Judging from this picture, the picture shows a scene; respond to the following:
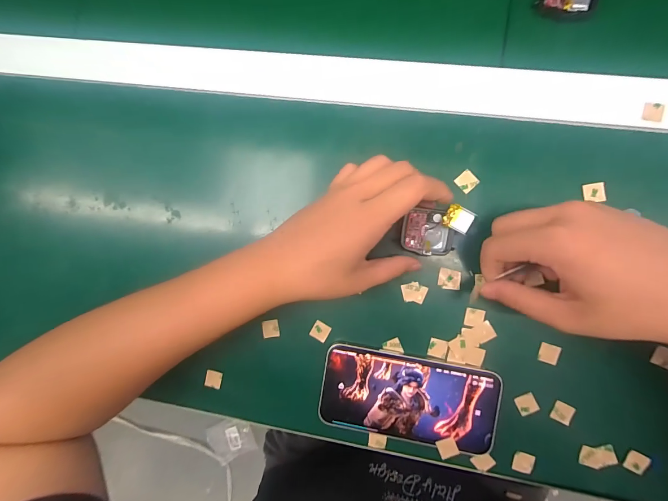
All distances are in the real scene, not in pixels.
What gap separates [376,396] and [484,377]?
9.1 cm

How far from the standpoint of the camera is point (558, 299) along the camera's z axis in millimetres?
207

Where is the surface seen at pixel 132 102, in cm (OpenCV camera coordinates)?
(-34.8, -25.6, 55.8)

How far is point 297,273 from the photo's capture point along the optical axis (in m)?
0.232

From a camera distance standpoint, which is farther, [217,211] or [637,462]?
[217,211]

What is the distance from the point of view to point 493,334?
0.271 meters

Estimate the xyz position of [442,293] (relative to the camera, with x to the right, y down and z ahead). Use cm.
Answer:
(9.4, 3.7, 27.6)

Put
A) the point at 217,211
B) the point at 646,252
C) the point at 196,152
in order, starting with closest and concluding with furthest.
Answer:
the point at 646,252
the point at 196,152
the point at 217,211

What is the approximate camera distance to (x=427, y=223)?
0.270m

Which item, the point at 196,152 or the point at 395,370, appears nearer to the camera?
the point at 395,370

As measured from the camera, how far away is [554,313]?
208mm

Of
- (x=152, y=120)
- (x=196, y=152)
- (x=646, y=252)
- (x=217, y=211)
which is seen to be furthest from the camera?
(x=217, y=211)

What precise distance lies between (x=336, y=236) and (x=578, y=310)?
0.158 metres

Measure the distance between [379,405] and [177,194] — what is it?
60.8 centimetres

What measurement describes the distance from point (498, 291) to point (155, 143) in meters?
0.641

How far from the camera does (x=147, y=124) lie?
0.593m

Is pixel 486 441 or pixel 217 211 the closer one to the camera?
pixel 486 441

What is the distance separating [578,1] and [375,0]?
0.449 m

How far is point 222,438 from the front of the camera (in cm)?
114.1

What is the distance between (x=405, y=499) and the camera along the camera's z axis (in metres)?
0.298

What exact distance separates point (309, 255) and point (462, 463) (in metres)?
0.226

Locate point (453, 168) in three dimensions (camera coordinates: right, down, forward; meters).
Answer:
(0.283, -0.196, 0.764)

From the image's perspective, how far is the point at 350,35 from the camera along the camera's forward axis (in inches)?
25.29
